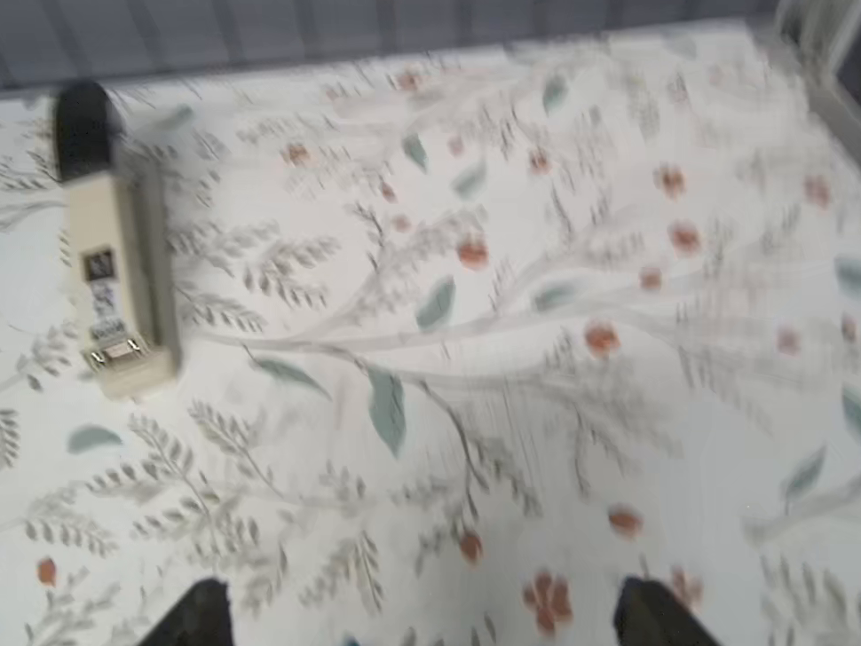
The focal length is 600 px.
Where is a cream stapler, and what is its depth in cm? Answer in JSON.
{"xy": [114, 205], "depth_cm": 27.4}
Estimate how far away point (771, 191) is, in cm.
33.4
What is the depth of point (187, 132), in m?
0.376
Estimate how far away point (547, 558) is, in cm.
22.2
